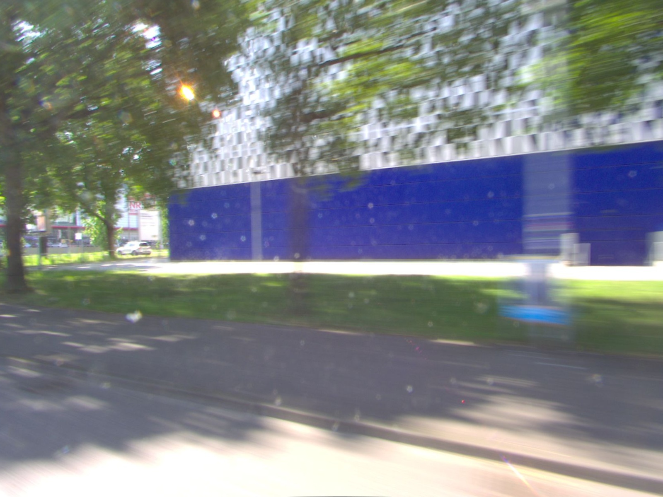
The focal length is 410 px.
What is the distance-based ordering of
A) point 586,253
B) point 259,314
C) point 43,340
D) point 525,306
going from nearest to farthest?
point 525,306 < point 43,340 < point 259,314 < point 586,253

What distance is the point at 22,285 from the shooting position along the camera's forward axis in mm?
12502

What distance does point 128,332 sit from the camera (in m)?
7.26

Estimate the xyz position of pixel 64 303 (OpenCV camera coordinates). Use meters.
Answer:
(-6.98, 1.38, 10.74)

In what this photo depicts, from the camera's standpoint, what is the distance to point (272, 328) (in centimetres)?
728

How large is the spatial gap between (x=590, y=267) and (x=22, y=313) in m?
17.9

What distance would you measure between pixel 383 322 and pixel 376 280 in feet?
16.6

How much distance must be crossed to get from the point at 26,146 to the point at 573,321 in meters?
14.7

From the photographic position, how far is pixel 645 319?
709 centimetres

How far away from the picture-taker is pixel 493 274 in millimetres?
13715

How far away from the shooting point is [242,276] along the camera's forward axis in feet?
48.3

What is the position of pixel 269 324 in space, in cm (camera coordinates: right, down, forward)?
(-115, 137, 757)

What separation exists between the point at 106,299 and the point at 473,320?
31.0 ft

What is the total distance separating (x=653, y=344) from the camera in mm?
5192

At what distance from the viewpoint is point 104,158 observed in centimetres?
1542

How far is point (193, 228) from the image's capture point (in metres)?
28.1

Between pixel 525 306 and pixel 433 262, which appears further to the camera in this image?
pixel 433 262

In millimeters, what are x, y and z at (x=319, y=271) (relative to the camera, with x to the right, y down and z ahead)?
(-521, 921, 17283)

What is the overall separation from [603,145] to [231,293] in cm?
936

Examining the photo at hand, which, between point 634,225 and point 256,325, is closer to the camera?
point 256,325

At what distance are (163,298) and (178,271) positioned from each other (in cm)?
845

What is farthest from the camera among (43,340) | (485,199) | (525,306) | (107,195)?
(485,199)

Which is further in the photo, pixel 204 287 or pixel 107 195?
pixel 107 195
